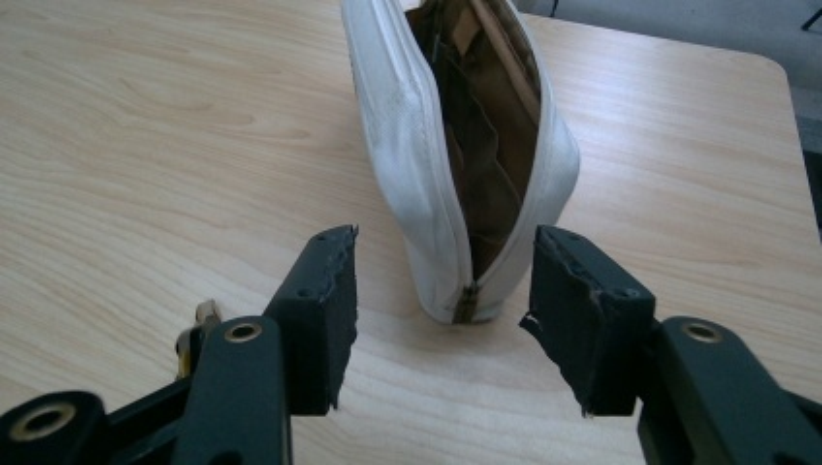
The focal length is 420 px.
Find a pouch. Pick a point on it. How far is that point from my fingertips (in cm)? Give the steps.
Where the fingertips would meet: at (443, 256), depth ≈ 11.2 cm
Pouch: at (472, 144), depth ≈ 22.9 cm
Forward = object depth − fingertip depth = 22.9 − 11.2 = 11.7 cm
Right of the fingertips ≈ 2.5 cm
Down from the fingertips ≈ -5.4 cm
Total distance = √(forward² + right² + down²) = √(11.7² + 2.5² + (-5.4)²) = 13.1 cm
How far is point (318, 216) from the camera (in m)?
0.26
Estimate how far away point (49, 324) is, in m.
0.22
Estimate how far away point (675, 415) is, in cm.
6.3
